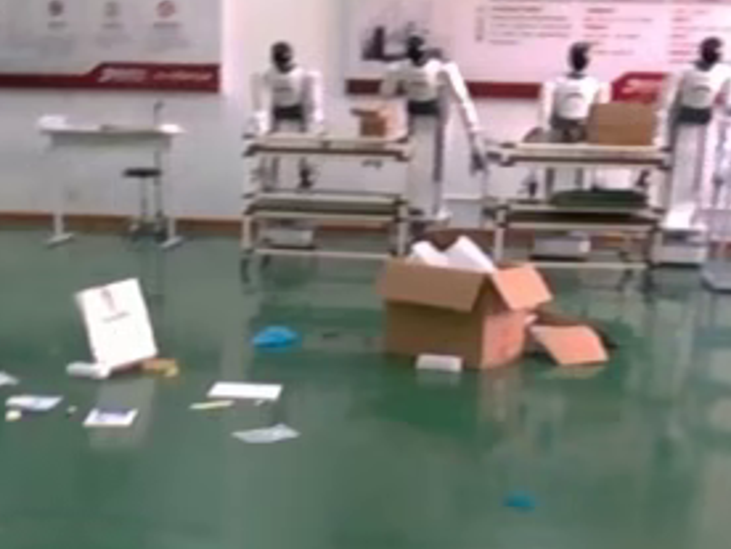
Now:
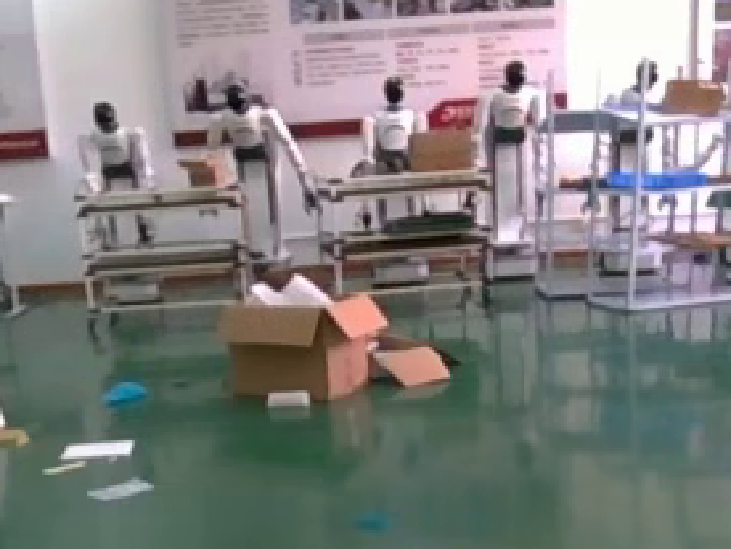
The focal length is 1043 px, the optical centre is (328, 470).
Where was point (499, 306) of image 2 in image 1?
[659, 292]
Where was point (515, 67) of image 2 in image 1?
[712, 44]
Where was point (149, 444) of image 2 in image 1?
[294, 391]
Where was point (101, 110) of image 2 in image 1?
[279, 49]
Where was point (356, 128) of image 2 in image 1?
[534, 92]
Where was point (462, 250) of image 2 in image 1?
[628, 230]
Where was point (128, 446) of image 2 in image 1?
[275, 391]
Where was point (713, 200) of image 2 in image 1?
out of view
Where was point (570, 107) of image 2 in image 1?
out of view
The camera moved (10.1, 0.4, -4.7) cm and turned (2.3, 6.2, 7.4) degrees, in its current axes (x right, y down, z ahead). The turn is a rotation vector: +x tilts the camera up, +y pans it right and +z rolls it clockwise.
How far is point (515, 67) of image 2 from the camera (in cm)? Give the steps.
Match in image 1: (712, 44)
Lens distortion: small
Corrected for the turn = (712, 44) rotated by (-2.3, -6.2, -7.4) degrees = (532, 67)
Shift in x = 532 - 515 = 17 px
Pixels from centre = 532 - 328 = 204 px
Depth = (focal length * move right - pixels from centre * move ahead) / shift = (1043 * 10.1 - 204 * (-4.7)) / 17 = (10534.3 - (-958.8)) / 17 = 11493.1 / 17 = 676.1 cm
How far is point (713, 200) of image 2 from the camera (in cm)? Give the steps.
Match in image 1: out of view, so can't triangulate
Estimated depth: about 627.6 cm
